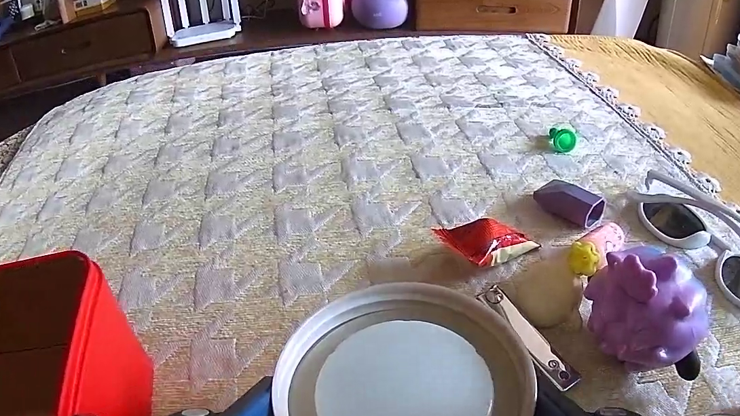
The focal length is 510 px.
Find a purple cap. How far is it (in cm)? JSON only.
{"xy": [569, 203], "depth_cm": 26.6}
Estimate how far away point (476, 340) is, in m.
0.15
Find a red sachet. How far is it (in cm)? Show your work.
Pixel: (488, 240)
Edge pixels: (481, 217), (493, 266)
Size in the image = √((493 − 481)² + (266 − 217)²) = 50 px
Actual size ≈ 2.4 cm
Distance = focal length × actual size / size in the image = 510 × 2.4 / 50 = 24.5 cm
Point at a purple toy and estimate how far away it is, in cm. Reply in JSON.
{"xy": [648, 311], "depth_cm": 17.1}
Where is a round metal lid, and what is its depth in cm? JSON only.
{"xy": [403, 400], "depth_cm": 13.3}
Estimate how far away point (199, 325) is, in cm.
22.0
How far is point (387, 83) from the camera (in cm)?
40.3
